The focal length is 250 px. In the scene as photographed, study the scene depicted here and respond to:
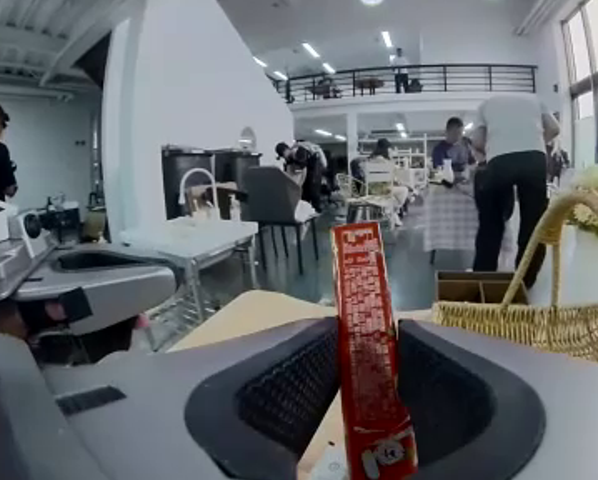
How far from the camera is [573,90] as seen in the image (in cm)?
232.6

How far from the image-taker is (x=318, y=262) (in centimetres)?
220.1

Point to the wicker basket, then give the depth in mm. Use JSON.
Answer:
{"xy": [585, 327], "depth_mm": 140}

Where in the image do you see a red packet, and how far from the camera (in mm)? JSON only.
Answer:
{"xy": [365, 284], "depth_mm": 114}

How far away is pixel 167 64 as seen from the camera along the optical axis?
6.030 feet

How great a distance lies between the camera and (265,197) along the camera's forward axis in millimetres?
1744

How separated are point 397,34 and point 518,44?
2900 millimetres

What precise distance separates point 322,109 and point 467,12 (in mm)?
4154

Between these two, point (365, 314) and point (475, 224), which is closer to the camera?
point (365, 314)

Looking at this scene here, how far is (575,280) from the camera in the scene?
32.6 cm

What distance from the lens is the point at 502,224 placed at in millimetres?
1178

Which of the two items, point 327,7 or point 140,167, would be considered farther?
point 327,7

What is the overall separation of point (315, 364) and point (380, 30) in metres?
6.554

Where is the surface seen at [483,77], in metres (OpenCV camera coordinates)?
(3.932, -3.570, 3.797)

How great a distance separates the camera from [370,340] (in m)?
0.106

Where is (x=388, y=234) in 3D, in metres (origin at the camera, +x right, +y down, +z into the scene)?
(1.026, -0.049, 2.794)

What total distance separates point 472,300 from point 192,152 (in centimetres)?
239.6

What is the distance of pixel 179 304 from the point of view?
2.000 metres

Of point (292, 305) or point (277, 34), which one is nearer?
point (292, 305)
